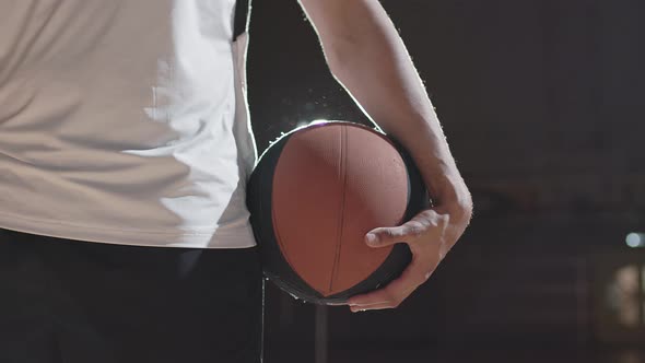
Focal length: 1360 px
Would the basketball at pixel [332, 209] go between two walls 54 centimetres apart?
Answer: yes
Estimate how far from the lens the basketball at pixel [332, 209] is. Round it. Tell me briefly.
Answer: Somewhere near 177 centimetres.
